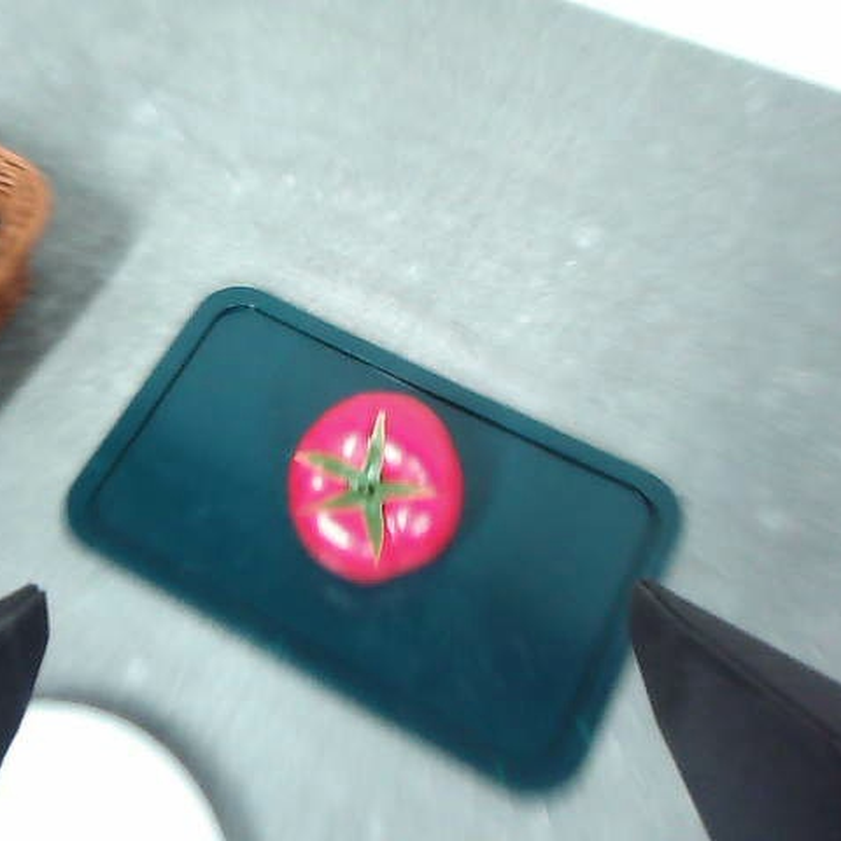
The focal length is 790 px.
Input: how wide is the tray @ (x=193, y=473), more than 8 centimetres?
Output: yes
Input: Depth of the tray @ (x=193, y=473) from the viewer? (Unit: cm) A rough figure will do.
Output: ~39 centimetres
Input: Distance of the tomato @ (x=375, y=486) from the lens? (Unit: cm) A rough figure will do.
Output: ~31 centimetres
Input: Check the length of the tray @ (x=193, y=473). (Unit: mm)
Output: ~263 millimetres
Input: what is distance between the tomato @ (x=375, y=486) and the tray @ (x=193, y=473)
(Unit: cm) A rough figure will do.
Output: ~12 centimetres
